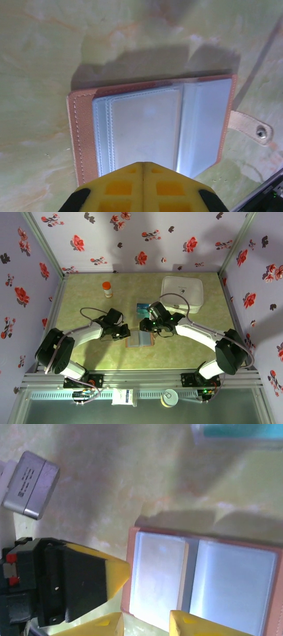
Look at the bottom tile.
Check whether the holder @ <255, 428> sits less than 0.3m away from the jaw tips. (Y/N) Y
